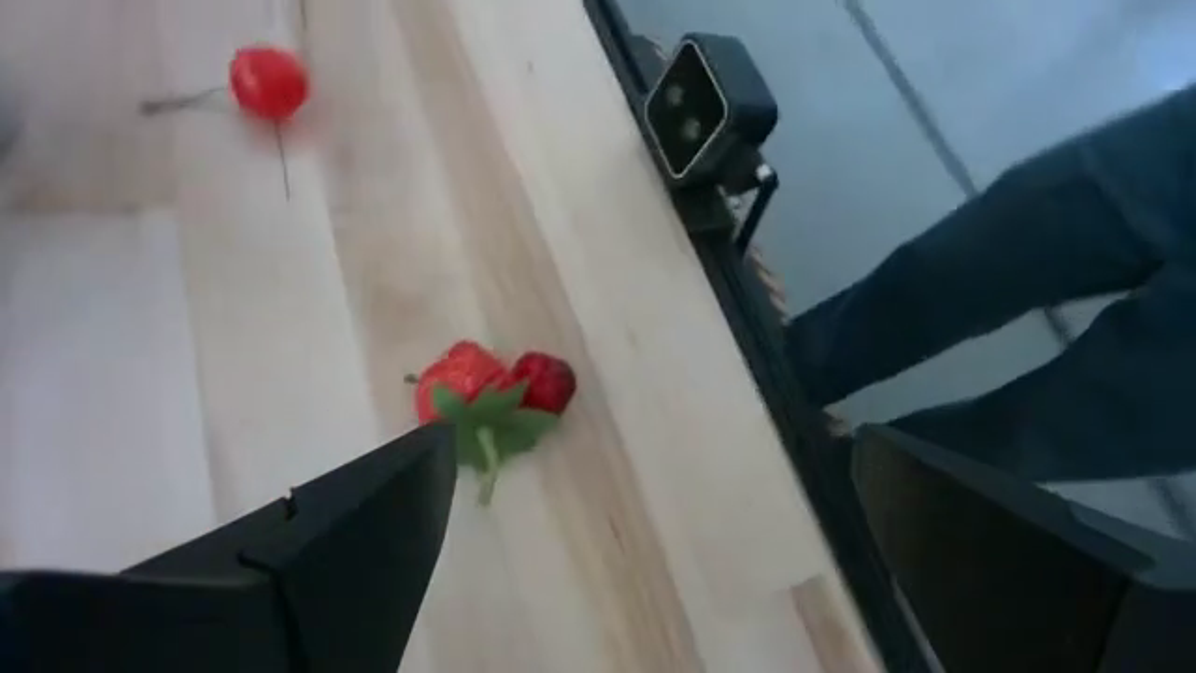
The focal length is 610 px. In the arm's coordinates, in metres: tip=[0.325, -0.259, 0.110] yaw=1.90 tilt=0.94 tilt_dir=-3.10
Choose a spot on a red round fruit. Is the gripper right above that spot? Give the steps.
Red round fruit: at (268, 73)
Going straight down, the gripper lands at: (523, 553)
Offset right in the image ≈ -0.109 m
Offset up in the image ≈ 0.150 m
Image right, in the arm's axes = (cos(yaw), sin(yaw)) = (cos(1.90), sin(1.90)) = (-0.323, 0.946)
Image up, in the arm's axes = (-sin(yaw), cos(yaw)) = (-0.946, -0.323)
Move = offset right × image right + offset up × image up = -0.109 × (-0.323, 0.946) + 0.150 × (-0.946, -0.323) = (-0.107, -0.152) m
Target = tip + move = (0.325, -0.259) + (-0.107, -0.152) = (0.218, -0.411) m
Distance to move = √((-0.107)² + (-0.152)²) = 0.186 m
Lined up (within 0.02 m)? 0.186 ≥ 0.02, so no
